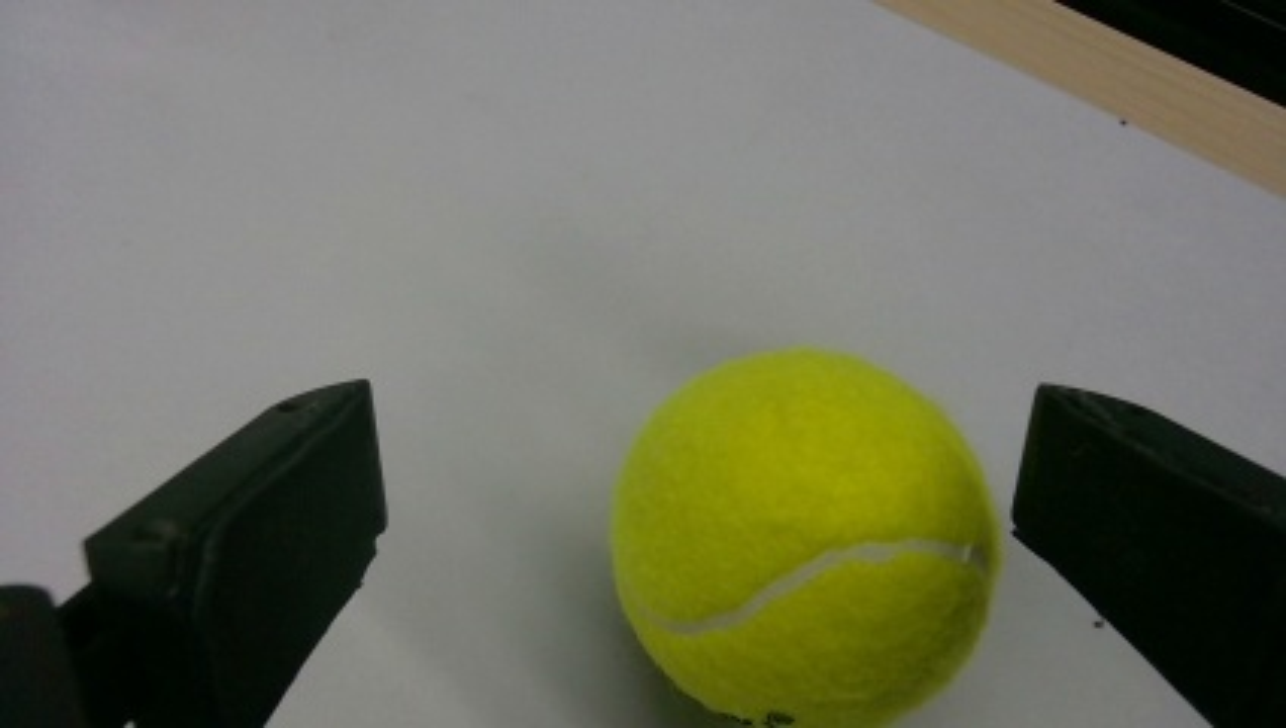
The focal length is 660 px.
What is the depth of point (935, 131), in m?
0.218
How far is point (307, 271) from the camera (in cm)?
17.7
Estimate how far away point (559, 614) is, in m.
0.141
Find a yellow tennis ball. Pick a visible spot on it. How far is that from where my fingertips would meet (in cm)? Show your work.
Where the fingertips would meet: pixel (693, 413), depth ≈ 11.2 cm
Yellow tennis ball: pixel (811, 538), depth ≈ 9.1 cm
Ahead = object depth - fingertip depth = 9.1 - 11.2 = -2.1 cm
Right of the fingertips ≈ 1.5 cm
Down from the fingertips ≈ 1.6 cm
Straight-line distance = √(ahead² + right² + down²) = √((-2.1)² + 1.5² + 1.6²) = 3.0 cm
